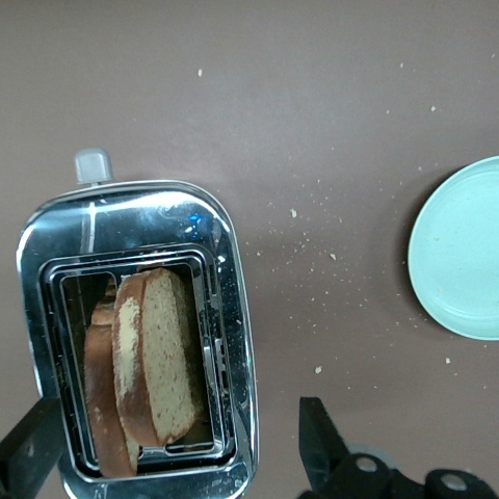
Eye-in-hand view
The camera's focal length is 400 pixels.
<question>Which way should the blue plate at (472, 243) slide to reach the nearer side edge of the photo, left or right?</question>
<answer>right</answer>
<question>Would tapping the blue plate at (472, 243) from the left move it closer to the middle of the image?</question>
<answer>no</answer>
